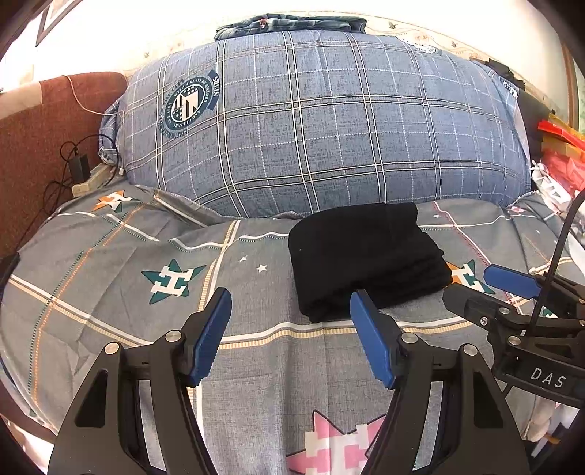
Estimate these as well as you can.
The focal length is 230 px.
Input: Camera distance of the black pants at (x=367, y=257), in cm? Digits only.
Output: 23.8
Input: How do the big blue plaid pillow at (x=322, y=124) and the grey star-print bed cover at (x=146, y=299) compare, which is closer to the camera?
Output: grey star-print bed cover
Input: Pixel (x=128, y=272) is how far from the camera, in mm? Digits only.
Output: 285
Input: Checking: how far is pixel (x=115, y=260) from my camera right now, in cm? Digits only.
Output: 27.8
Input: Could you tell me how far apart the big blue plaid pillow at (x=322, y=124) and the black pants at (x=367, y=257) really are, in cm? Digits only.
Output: 30.5
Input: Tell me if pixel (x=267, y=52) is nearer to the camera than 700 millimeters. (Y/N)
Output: Y
